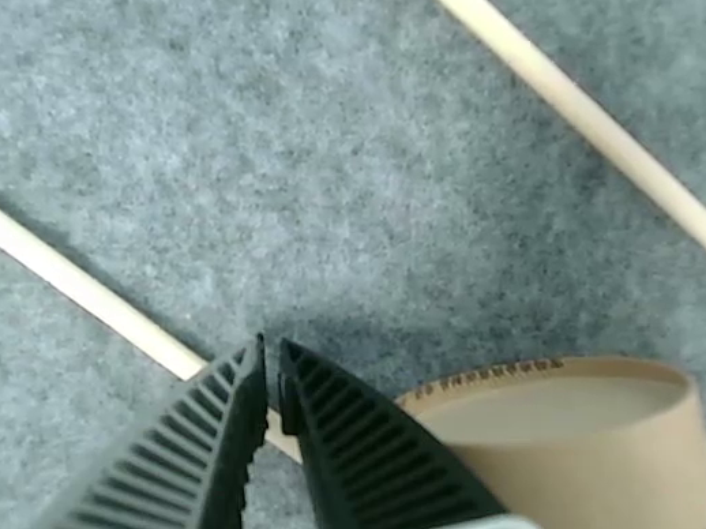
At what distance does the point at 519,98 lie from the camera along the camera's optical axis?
0.124 meters

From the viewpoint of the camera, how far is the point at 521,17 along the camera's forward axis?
0.122 m

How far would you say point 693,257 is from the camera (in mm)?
134

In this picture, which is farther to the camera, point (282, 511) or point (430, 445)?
point (282, 511)

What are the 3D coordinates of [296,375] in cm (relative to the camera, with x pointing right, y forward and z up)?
(-1.0, 11.2, -2.0)

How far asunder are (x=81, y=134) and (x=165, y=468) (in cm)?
6.6

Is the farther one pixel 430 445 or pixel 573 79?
pixel 573 79

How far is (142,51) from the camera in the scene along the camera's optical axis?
11.5 centimetres

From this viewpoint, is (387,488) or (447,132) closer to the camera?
(387,488)

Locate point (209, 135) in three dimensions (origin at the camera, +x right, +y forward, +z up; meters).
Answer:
(-0.028, 0.119, 0.025)

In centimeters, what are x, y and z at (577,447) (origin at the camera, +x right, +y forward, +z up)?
(3.4, 9.4, -2.8)

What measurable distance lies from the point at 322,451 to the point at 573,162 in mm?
78

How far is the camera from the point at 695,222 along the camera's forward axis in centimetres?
13.2

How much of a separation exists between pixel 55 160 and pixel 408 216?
0.069m

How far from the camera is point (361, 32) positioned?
119mm

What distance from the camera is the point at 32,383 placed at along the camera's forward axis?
0.402 feet

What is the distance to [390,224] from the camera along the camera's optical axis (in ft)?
0.412

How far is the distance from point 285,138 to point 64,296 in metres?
0.054

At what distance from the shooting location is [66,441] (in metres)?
0.126
